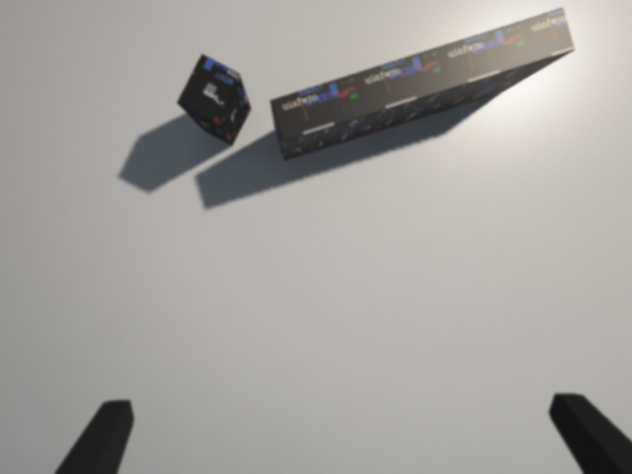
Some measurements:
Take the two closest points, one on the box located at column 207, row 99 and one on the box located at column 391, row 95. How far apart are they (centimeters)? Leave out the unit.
3
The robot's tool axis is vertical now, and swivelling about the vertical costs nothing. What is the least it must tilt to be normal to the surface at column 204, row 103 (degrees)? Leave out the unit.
0
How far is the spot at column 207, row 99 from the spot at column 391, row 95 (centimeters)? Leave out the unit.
13
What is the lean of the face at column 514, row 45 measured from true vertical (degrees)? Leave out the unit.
90
